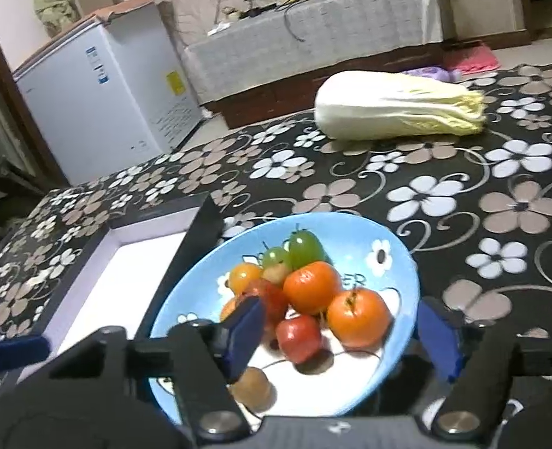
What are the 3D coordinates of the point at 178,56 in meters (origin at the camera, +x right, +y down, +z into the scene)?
(-0.612, -0.991, 2.256)

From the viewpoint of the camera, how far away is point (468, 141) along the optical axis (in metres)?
0.397

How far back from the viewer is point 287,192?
1.509 ft

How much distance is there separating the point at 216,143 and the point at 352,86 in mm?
305

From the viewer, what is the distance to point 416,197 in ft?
1.185

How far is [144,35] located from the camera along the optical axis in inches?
76.38

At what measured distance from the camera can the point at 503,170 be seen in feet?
1.104

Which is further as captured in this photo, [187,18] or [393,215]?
[187,18]

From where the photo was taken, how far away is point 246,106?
2.005 meters

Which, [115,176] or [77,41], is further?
[77,41]

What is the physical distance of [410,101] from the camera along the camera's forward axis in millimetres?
413

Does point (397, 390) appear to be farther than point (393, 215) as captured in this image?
No

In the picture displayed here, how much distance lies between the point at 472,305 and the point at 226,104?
1.946 m

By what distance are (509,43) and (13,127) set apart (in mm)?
2935

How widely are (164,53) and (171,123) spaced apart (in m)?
0.415

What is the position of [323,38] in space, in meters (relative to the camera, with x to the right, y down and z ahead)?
(0.190, -0.824, 1.662)

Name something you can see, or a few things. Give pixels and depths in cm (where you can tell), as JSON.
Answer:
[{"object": "brown kiwi", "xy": [252, 387], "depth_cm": 23.9}, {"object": "white freezer", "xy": [115, 89], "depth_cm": 184.0}, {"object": "blue plate", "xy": [389, 302]}, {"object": "napa cabbage", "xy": [400, 105], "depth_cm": 41.7}]

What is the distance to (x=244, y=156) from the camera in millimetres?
590
